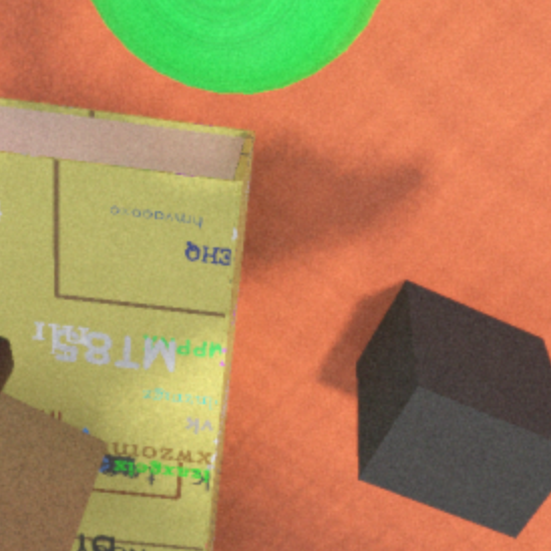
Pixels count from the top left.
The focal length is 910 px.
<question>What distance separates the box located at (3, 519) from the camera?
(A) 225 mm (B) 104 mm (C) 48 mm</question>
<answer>A</answer>
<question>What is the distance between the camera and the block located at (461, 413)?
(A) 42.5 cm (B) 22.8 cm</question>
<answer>B</answer>
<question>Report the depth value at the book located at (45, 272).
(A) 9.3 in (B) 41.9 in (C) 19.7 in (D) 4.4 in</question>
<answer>A</answer>
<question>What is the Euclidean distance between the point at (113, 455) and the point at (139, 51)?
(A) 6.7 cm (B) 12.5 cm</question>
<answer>B</answer>
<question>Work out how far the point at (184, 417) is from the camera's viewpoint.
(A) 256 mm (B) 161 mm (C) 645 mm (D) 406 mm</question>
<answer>A</answer>
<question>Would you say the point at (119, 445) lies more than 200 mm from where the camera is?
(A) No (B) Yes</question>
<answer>B</answer>
